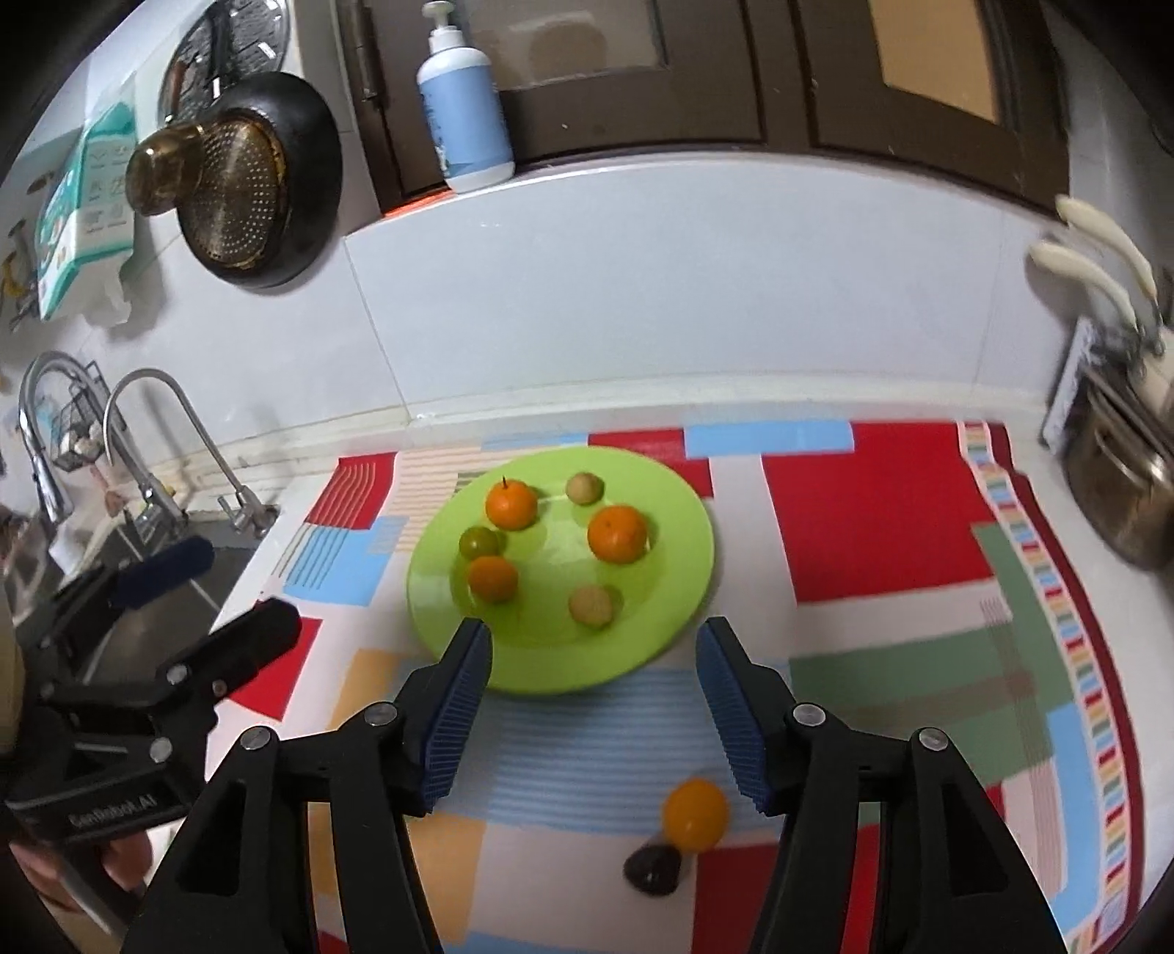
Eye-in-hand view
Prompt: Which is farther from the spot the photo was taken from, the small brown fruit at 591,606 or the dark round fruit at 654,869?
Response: the small brown fruit

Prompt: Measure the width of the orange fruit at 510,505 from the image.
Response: 3.9 centimetres

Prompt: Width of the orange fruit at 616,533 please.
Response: 3.9 centimetres

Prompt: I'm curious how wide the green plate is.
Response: 21.1 centimetres

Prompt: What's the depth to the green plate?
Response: 26.3 centimetres

